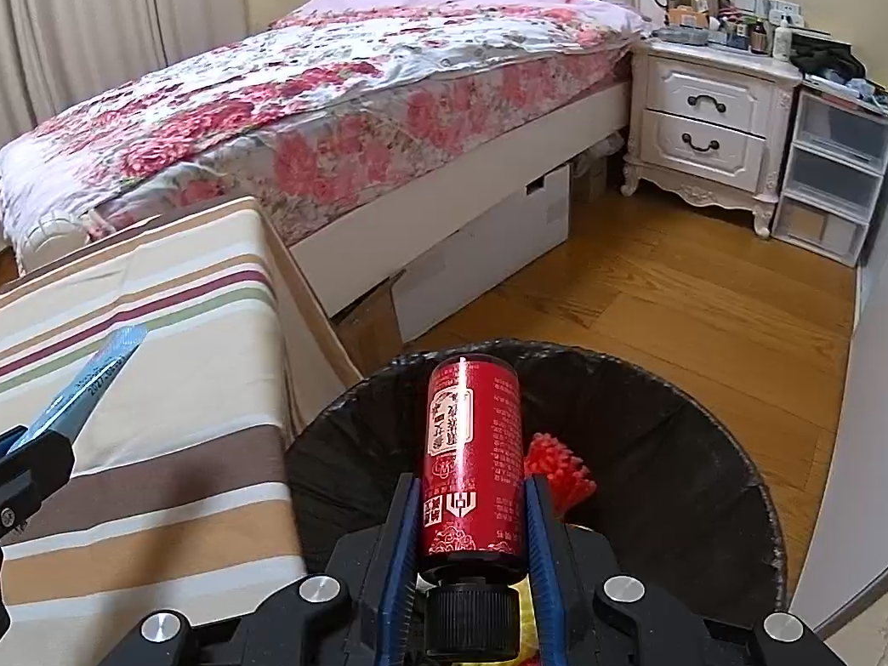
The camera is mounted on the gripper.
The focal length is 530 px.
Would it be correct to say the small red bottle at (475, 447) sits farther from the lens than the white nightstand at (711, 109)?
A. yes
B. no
B. no
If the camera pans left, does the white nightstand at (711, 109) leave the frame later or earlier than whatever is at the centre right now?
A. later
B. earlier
B. earlier
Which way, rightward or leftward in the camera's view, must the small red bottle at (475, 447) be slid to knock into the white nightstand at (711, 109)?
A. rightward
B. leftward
A. rightward
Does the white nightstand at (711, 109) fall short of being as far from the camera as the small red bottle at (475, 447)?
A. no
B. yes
A. no
